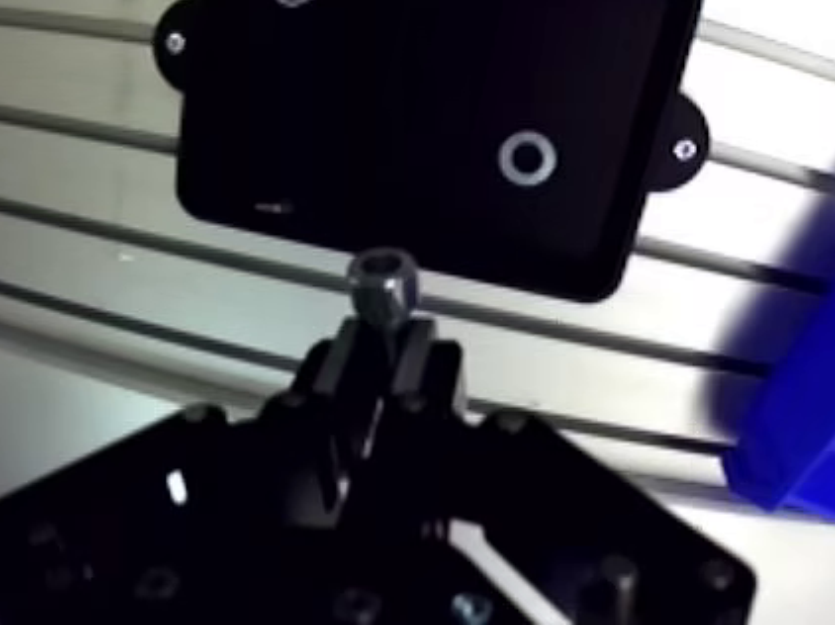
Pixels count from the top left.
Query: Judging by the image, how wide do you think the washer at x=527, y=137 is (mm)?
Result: Around 24 millimeters, I'd say.
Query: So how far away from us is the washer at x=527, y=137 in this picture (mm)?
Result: 310 millimeters.
